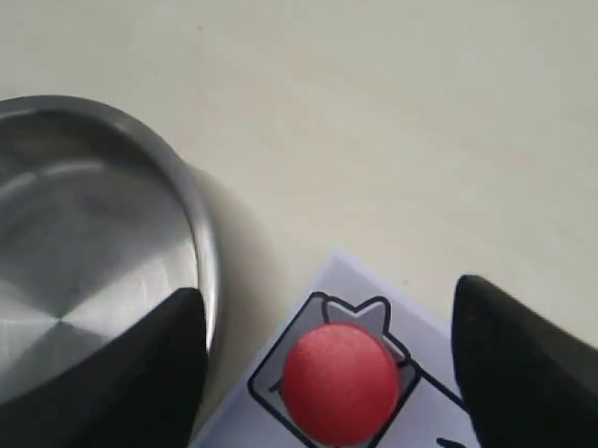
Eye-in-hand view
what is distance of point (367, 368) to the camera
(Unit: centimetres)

15.1 centimetres.

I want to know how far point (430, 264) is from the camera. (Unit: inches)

Approximately 8.3 inches.

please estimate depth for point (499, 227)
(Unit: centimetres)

Looks like 20.8 centimetres.

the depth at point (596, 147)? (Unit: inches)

I'd say 8.2 inches.

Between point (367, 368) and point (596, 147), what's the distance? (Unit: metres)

I get 0.138 metres.

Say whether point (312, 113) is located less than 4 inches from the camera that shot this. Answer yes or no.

no

